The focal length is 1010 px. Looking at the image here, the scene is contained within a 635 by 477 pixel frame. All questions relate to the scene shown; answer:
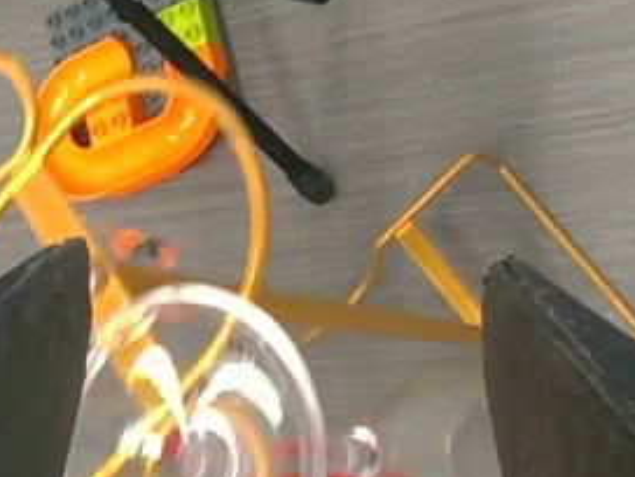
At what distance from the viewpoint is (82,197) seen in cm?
65.7

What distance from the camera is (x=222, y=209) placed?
61.6 centimetres

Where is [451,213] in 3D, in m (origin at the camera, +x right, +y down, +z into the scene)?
(0.073, -0.014, 0.552)

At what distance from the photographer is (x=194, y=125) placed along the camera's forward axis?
0.601 meters

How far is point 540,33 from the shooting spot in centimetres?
53.7

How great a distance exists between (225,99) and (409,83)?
0.106 metres

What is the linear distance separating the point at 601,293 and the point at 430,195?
10.4 cm

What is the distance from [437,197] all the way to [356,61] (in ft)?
0.313

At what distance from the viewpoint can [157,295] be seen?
0.223 meters

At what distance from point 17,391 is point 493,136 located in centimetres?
45.5

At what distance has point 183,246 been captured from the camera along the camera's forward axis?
626mm

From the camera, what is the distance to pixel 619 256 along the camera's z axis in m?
0.511

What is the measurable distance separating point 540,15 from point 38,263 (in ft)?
1.479

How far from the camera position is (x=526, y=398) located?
12.2cm

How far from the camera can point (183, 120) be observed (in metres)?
0.603

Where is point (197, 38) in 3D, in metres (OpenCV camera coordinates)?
(-0.073, -0.121, 0.601)

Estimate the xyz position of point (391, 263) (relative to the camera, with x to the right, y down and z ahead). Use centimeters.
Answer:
(4.1, 1.3, 56.5)
